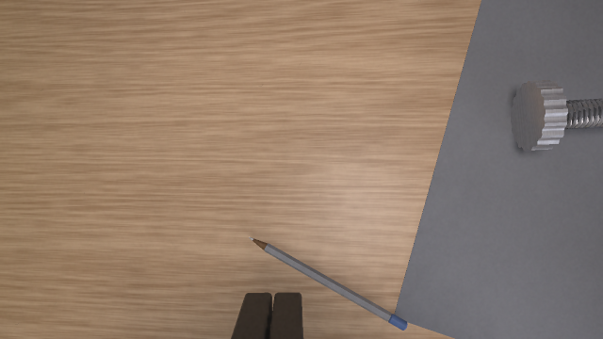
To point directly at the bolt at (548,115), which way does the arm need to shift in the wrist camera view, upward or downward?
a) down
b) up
b
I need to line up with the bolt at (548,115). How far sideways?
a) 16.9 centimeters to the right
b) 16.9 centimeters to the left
a
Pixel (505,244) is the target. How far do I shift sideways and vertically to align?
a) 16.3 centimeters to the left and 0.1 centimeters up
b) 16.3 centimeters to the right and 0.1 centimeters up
b
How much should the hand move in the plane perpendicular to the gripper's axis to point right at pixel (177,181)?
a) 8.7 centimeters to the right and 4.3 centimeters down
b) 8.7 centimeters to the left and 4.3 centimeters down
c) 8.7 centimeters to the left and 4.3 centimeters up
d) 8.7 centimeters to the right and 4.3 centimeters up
c
